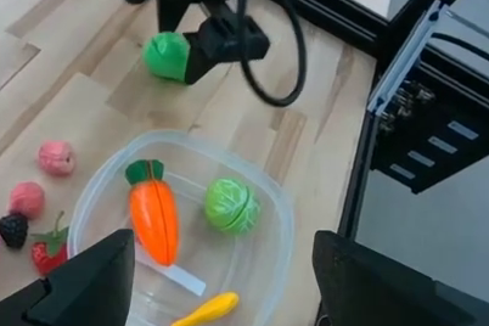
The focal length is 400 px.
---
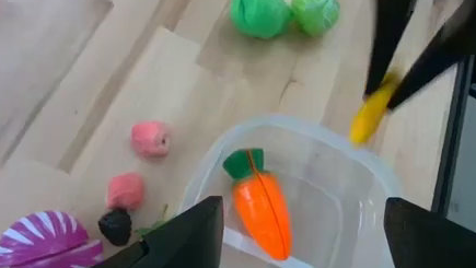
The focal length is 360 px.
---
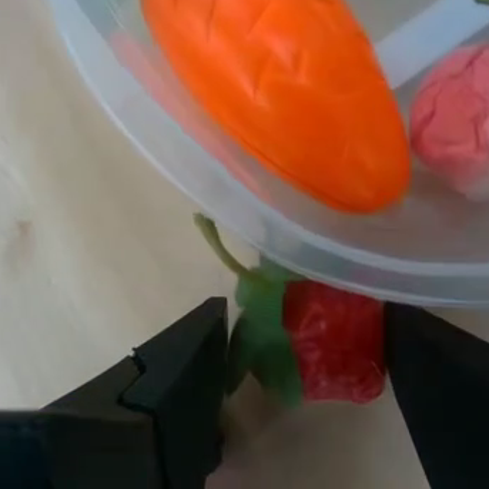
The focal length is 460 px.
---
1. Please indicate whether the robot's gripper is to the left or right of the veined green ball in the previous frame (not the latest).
left
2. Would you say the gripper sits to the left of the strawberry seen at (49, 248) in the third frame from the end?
no
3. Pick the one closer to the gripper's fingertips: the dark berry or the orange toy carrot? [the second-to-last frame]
orange toy carrot
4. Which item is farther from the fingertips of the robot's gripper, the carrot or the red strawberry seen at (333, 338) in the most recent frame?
carrot
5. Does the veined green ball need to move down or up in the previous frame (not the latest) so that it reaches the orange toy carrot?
down
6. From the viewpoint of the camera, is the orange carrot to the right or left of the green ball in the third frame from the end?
left
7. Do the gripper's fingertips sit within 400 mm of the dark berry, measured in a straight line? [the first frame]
yes
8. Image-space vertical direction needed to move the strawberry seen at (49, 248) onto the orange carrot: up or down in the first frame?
up
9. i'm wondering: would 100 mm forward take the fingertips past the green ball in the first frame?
no
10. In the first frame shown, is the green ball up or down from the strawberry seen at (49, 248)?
up
